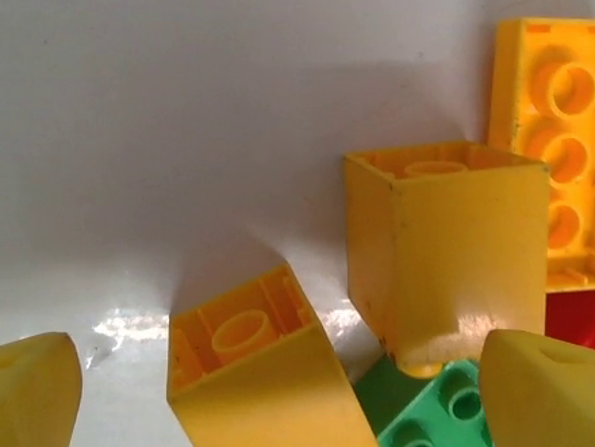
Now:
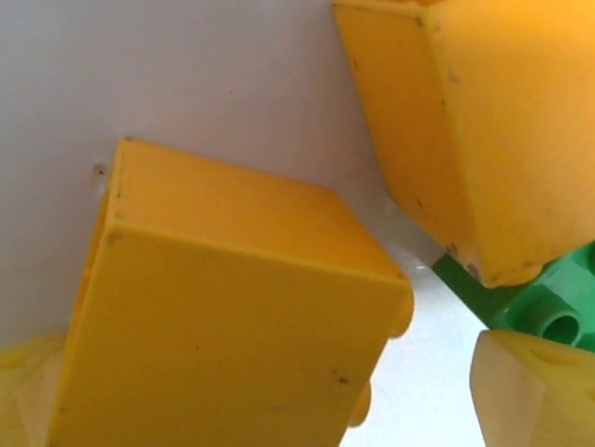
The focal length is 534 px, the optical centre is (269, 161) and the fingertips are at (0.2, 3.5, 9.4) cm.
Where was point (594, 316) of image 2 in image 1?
[447, 442]
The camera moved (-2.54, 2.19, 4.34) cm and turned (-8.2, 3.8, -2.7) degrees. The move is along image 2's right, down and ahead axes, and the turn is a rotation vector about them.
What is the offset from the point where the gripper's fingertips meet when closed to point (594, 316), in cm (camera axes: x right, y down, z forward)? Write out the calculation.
In image 1: (447, 442)
Lens distortion: small
With the camera's turn undone = (447, 442) rotated by (8.2, -3.8, 2.7) degrees = (388, 353)
Parallax in x = 388 - 594 = -206 px
Pixels from centre = 388 - 269 = 119 px
Depth = (focal length * move right - pixels from centre * move ahead) / parallax = (534 * (-2.54) - 119 * 4.34) / (-206) = (-1356.36 - 516.46) / (-206) = -1872.82 / (-206) = 9.1 cm
Right of the camera = (x - centre x) * depth / focal length = (594 - 269) * 9.1 / 534 = 5.5 cm
Down from the camera = (y - centre y) * depth / focal length = (316 - 161) * 9.1 / 534 = 2.6 cm
From the fingertips = (right, down, depth) - fingertips = (5.5, 2.6, 9.1) - (0.2, 3.5, 9.4) = (5.3, -0.9, -0.3) cm
Between the fingers? no
